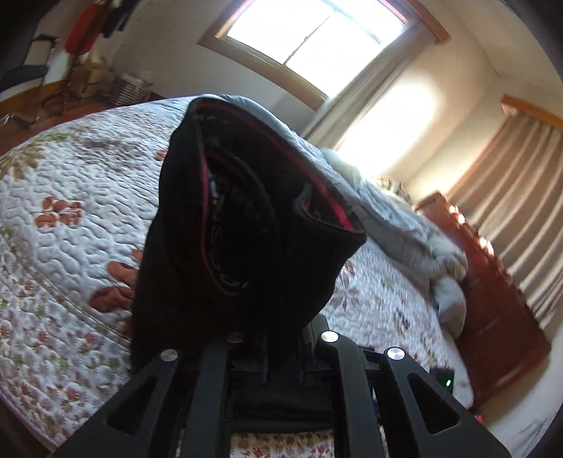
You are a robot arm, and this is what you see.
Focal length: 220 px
What is the depth value of the spot at (281,319)?

Estimated at 8.2 cm.

Between the spot at (225,354) and the spot at (281,319), what's the distance?

Straight line: 2.6 cm.

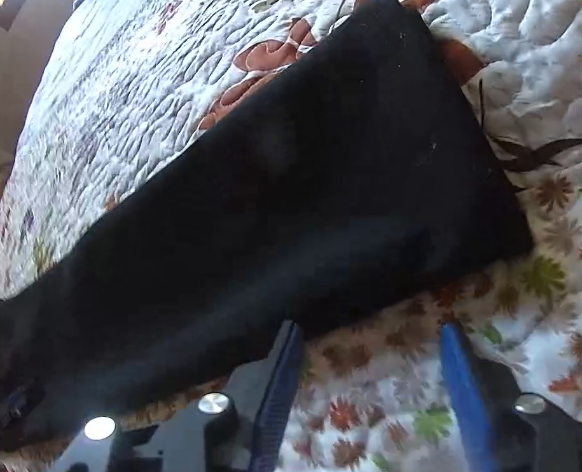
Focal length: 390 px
What is the depth value of the spot at (484,389)?

Estimated at 7.5 cm.

Between the spot at (480,163) and the spot at (561,70), what's the distance?

Straight line: 5.0 cm.

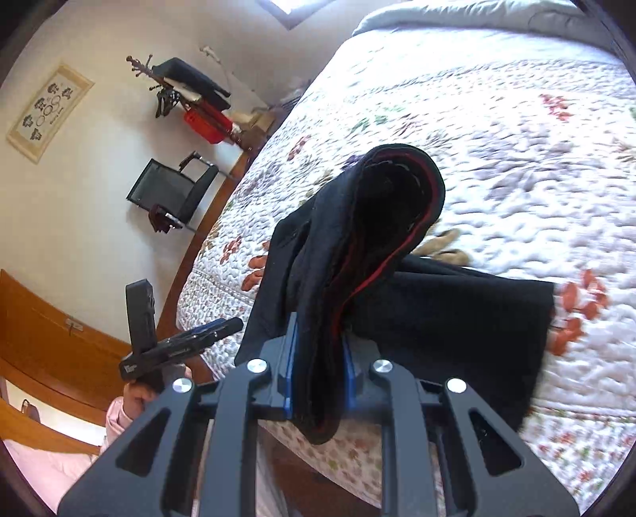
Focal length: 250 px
What is the depth value of the spot at (256,188)?

Estimated at 64.2 cm.

Between the spot at (421,90) and the spot at (256,188), what's the distance?

Straight line: 49.7 cm.

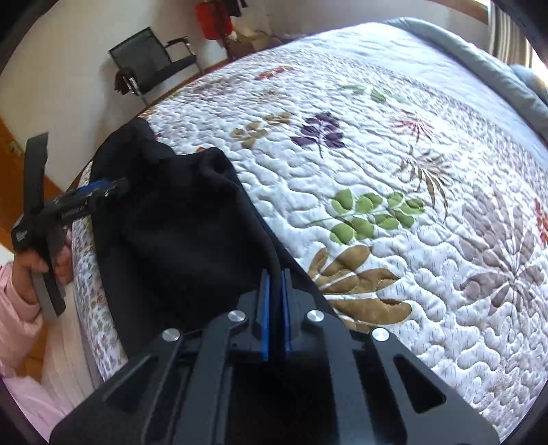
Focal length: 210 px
What is the depth value of the spot at (358,270)?

Estimated at 15.5 cm.

Between the spot at (418,226) and the spot at (269,55), what's the distance?

Straight line: 63.7 cm.

